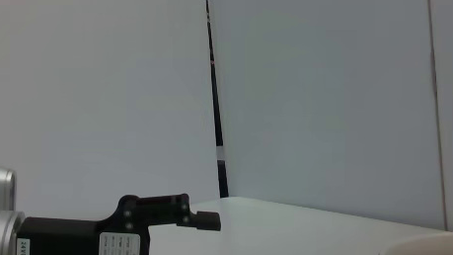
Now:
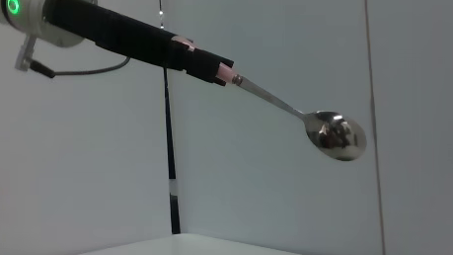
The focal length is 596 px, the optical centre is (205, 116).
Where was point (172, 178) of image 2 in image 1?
[219, 145]
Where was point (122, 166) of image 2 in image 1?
[170, 130]
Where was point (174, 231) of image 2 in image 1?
[222, 194]
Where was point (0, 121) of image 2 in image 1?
[49, 86]
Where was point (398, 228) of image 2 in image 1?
out of view
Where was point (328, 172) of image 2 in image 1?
[384, 131]
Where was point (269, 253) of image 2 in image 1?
[322, 215]
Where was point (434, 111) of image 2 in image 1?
out of view
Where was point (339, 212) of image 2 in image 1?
[397, 171]
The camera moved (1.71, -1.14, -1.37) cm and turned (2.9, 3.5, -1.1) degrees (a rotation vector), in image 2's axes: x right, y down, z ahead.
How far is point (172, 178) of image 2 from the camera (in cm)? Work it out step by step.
In image 1: (219, 145)
Lens distortion: small
Corrected for the turn = (219, 145) rotated by (-2.9, -3.5, 1.1) degrees = (182, 175)
Disparity in x = 182 - 172 = 10 px
Pixels from centre = 182 - 205 = -23 px
Depth = (focal length * move right - pixels from centre * move ahead) / disparity = (596 * 1.71 - (-23) * (-1.37)) / 10 = (1019.16 - 31.51) / 10 = 987.65 / 10 = 98.8 cm
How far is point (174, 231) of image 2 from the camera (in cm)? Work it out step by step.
In image 1: (222, 194)
Lens distortion: small
Corrected for the turn = (222, 194) rotated by (-2.9, -3.5, 1.1) degrees = (184, 225)
Disparity in x = 184 - 174 = 10 px
Pixels from centre = 184 - 205 = -21 px
Depth = (focal length * move right - pixels from centre * move ahead) / disparity = (596 * 1.71 - (-21) * (-1.37)) / 10 = (1019.16 - 28.77) / 10 = 990.39 / 10 = 99.0 cm
